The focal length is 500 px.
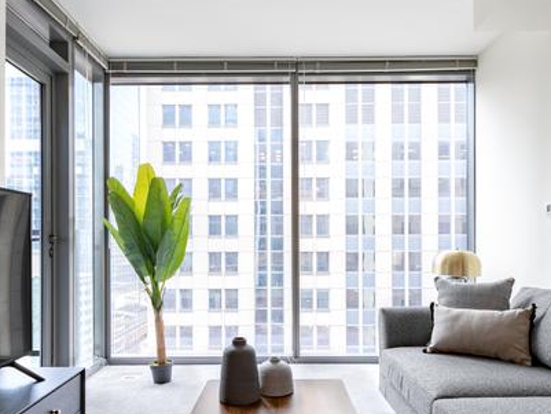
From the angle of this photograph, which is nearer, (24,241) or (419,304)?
(24,241)

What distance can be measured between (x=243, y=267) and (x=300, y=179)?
91 centimetres

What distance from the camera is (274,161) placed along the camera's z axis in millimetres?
4417

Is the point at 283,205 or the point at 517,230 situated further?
the point at 283,205

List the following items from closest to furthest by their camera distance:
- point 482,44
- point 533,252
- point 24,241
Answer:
point 24,241 < point 533,252 < point 482,44

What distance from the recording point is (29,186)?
3321 millimetres

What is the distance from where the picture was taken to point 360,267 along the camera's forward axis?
4.37 meters

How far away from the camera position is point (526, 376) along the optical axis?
2.25 m

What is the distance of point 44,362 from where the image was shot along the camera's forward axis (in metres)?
3.40

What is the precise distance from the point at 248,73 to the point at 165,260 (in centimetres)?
175

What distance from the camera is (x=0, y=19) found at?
2559 millimetres

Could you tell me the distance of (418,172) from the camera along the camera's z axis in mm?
4439

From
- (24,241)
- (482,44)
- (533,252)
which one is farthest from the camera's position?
(482,44)

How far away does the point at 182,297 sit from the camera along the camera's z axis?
14.3 ft

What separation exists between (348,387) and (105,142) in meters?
2.77

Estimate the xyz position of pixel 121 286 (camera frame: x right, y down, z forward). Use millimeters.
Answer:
(-1325, 691, 4281)

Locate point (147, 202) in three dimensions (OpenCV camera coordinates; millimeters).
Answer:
(-928, -24, 3653)

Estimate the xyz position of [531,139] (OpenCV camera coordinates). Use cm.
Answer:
(178, -46, 356)

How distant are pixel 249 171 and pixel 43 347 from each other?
6.98ft

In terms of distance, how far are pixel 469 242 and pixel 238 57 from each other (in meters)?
2.54

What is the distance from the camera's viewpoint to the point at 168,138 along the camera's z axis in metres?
4.42

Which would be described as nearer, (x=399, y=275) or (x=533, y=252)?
(x=533, y=252)

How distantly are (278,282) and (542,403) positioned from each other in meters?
2.66
